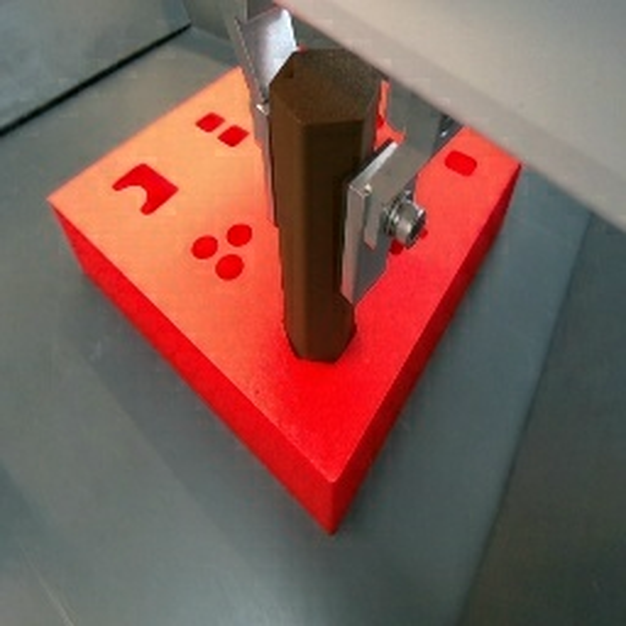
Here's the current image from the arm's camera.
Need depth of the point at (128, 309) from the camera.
Roughly 9.6 inches.

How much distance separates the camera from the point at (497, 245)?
Roughly 11.2 inches.

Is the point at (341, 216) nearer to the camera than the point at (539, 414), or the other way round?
The point at (341, 216).

